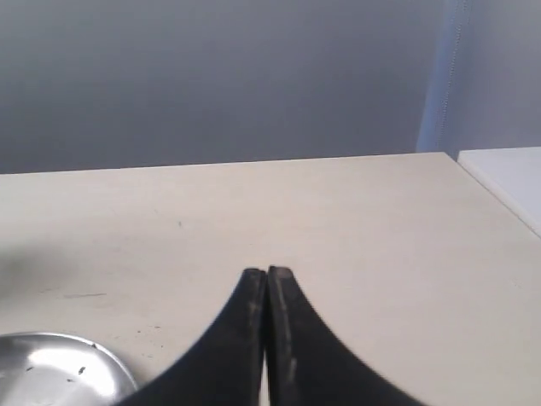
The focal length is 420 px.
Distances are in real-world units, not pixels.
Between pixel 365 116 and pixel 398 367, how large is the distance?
633 millimetres

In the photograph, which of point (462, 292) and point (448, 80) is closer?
point (462, 292)

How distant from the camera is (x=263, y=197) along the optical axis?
2.037ft

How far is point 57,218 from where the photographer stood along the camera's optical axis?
57.7cm

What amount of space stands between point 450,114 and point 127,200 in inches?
27.06

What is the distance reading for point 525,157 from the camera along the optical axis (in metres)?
0.71

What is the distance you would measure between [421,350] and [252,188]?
0.34m

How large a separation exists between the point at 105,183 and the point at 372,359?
47.8cm

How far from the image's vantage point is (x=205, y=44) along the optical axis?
82.6cm

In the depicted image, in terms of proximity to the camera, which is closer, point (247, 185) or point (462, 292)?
point (462, 292)

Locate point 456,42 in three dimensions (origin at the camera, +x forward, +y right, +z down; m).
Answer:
(0.846, 0.376, -0.325)

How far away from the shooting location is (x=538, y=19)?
2.268 ft

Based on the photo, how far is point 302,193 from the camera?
2.074 ft

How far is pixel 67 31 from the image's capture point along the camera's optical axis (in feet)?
2.69

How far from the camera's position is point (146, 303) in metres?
0.44

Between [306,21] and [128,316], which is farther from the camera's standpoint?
[306,21]

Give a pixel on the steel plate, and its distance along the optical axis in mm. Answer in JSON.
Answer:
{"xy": [57, 369], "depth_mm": 368}

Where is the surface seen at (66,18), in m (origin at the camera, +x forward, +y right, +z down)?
(0.806, -0.394, -0.357)
